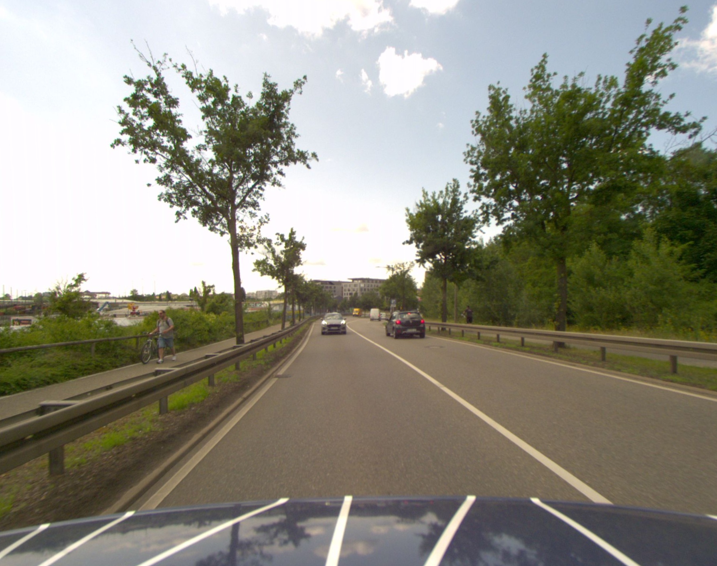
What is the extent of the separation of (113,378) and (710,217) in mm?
33554

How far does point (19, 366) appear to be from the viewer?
8058 mm

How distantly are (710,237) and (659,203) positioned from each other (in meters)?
5.68

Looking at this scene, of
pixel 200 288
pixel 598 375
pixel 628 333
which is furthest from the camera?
pixel 200 288

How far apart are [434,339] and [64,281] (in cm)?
1890

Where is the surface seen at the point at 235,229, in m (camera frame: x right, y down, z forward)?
(-4.07, -1.72, 12.00)

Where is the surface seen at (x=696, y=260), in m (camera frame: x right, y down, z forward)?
(20.44, -1.29, 22.81)

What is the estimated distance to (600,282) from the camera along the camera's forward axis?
21717mm

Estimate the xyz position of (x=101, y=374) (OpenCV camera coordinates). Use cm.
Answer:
(-676, 240, 918)

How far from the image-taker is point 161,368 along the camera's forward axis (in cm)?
1064

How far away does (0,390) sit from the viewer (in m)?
6.32

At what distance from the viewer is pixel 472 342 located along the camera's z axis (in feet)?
54.5

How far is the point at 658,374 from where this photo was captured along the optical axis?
820 cm

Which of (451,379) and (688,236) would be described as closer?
(451,379)

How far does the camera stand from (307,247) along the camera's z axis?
78.0 ft

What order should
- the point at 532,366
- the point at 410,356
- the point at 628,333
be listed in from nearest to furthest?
1. the point at 532,366
2. the point at 410,356
3. the point at 628,333

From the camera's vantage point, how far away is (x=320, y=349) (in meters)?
16.1

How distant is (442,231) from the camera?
23.3m

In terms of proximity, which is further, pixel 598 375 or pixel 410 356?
pixel 410 356

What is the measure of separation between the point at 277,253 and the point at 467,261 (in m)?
11.9

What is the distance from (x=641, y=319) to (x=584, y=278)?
5.60m

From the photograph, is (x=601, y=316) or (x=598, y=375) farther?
(x=601, y=316)

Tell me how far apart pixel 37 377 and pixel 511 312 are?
1067 inches
